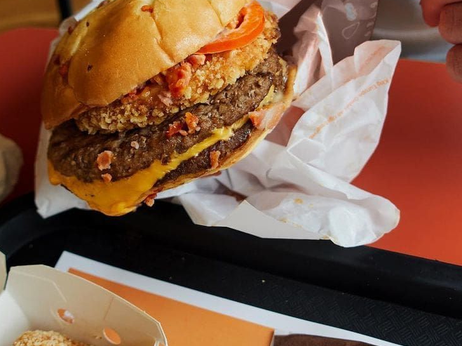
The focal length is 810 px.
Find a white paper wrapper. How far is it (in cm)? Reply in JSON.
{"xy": [297, 141], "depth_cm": 37.6}
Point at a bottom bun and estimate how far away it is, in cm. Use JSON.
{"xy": [173, 173], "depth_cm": 36.1}
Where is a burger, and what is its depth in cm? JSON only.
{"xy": [163, 84], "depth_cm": 36.1}
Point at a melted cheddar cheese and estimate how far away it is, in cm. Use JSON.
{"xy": [135, 183], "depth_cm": 36.0}
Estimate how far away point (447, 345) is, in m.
0.34
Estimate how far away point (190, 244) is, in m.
0.39
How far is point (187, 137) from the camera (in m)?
0.36
